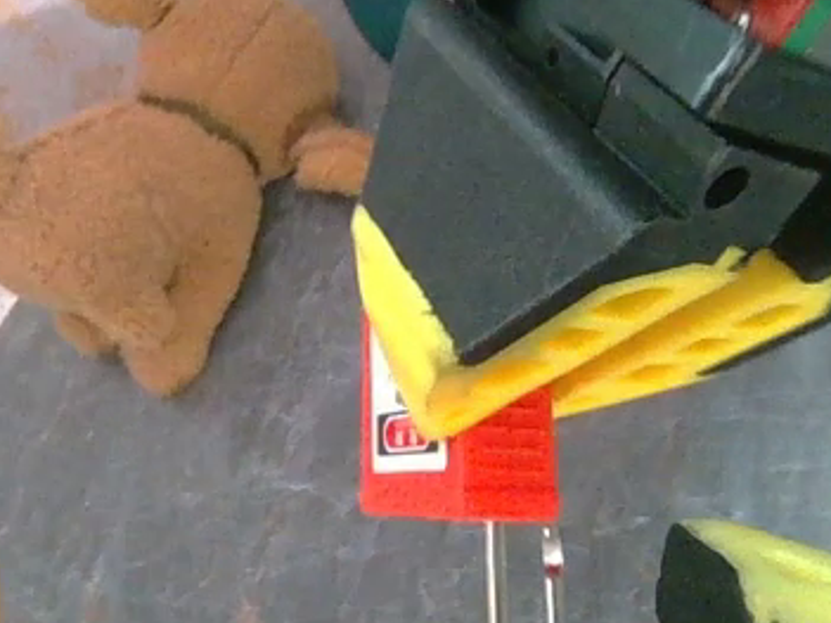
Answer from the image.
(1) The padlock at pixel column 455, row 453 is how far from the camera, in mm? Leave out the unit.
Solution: 158
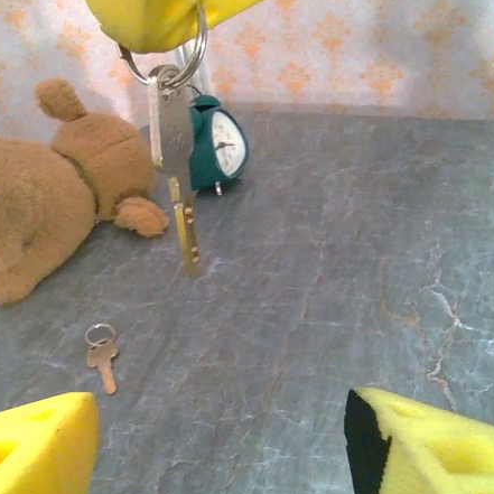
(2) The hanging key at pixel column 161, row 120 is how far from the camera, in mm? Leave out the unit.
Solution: 100
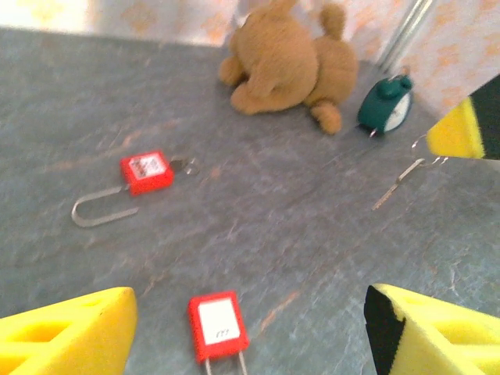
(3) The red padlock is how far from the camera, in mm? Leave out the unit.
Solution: 236
